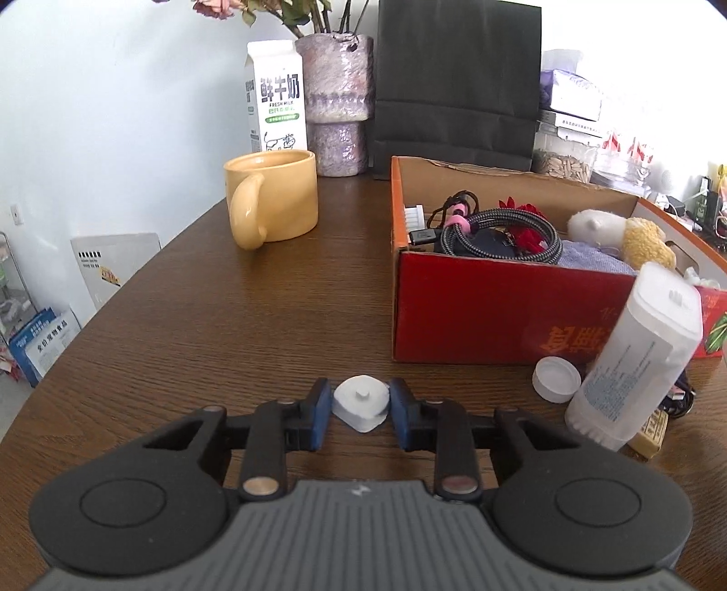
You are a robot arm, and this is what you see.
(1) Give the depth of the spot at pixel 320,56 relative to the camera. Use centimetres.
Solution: 39.7 cm.
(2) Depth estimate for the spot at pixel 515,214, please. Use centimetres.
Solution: 24.0 cm.
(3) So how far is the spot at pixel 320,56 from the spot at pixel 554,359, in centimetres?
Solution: 48.3 cm.
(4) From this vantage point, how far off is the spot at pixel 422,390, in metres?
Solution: 0.174 m.
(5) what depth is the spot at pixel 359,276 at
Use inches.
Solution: 10.6 in.
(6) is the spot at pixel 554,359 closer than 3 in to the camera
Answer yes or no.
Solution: No.
